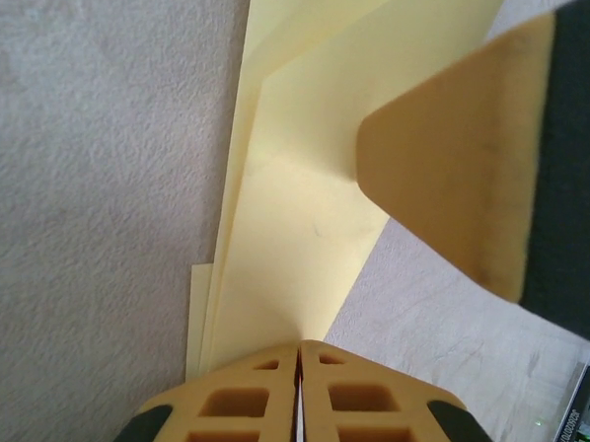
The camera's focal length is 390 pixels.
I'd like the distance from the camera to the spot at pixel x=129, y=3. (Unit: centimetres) Roughly 6.2 centimetres
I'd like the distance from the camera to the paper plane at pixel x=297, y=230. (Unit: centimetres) Roughly 9.0 centimetres
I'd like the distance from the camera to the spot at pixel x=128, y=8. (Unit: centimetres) Roughly 6.2 centimetres
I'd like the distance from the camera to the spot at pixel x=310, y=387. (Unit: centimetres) Roughly 6.9 centimetres
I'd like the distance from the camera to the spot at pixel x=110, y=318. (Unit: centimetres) Roughly 6.7 centimetres
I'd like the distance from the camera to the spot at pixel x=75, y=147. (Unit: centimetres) Roughly 6.0 centimetres
